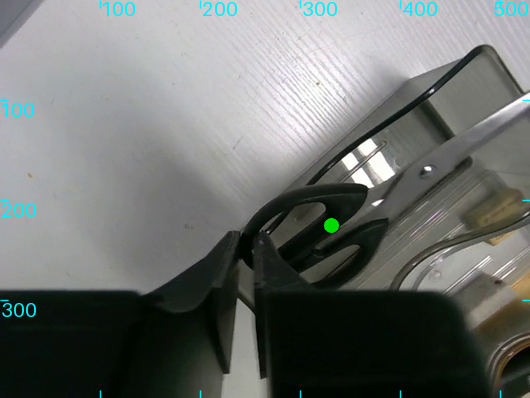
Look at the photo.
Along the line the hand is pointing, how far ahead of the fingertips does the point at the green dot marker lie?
8 mm.
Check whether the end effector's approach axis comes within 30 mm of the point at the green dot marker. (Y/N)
N.
